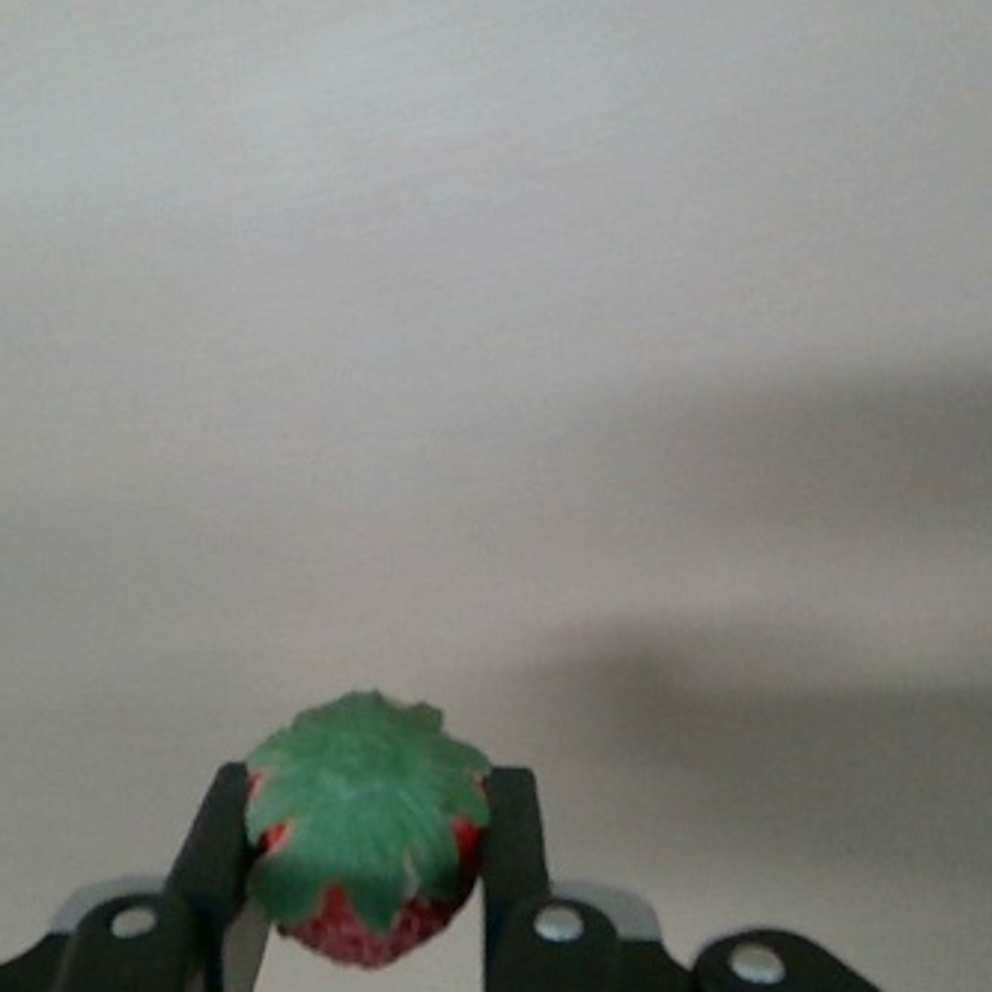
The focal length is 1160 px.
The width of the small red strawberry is 3 cm.
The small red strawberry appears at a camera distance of 13 cm.
